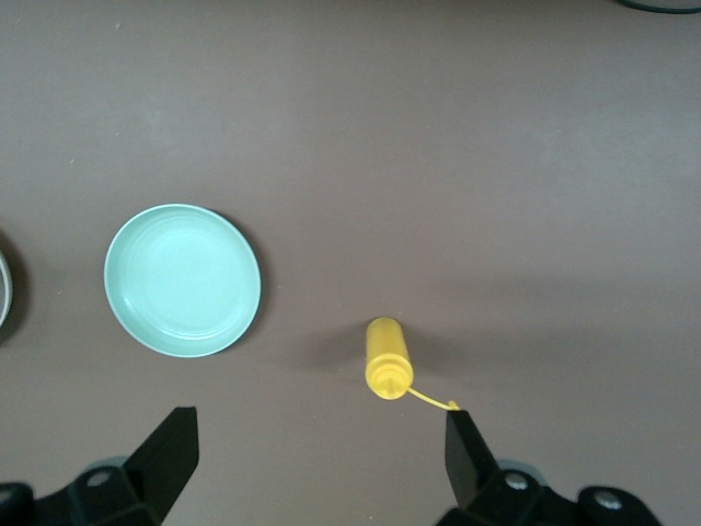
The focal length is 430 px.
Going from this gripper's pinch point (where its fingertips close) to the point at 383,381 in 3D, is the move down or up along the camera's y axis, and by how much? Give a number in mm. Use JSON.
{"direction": "down", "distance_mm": 55}

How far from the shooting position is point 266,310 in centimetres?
56.0

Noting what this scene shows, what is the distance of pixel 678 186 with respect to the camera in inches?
20.46

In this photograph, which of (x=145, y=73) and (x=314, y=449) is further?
(x=314, y=449)

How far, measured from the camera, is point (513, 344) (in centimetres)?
55.9

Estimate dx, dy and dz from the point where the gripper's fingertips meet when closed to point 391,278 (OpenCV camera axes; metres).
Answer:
(0.060, -0.042, 0.384)

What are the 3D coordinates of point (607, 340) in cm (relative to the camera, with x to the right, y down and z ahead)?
(33.7, 10.0, 55.7)

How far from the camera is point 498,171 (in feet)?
1.71

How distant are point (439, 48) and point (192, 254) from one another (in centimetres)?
39.5

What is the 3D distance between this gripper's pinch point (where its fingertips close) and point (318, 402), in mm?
440

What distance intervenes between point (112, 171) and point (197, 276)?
16.9 centimetres

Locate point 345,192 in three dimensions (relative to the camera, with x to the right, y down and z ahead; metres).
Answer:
(-0.009, -0.090, 0.529)

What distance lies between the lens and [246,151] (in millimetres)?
523

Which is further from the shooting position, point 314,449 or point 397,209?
point 314,449

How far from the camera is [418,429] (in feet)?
1.92

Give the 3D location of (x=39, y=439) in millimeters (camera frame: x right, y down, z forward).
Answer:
(-449, 251, 603)

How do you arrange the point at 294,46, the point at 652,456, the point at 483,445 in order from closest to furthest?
1. the point at 483,445
2. the point at 294,46
3. the point at 652,456

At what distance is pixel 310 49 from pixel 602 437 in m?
0.64

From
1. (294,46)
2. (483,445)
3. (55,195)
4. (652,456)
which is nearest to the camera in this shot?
(483,445)

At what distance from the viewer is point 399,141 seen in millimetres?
517

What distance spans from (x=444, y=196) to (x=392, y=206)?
6.5 cm

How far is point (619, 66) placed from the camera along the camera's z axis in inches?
19.51

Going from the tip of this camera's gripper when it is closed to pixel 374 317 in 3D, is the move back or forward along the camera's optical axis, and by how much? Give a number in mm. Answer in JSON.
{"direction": "forward", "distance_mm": 394}

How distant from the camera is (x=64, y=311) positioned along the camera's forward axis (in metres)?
0.57

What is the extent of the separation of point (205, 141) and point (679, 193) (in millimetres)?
591

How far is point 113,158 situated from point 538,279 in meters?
0.56

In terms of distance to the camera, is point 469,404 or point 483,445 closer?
point 483,445
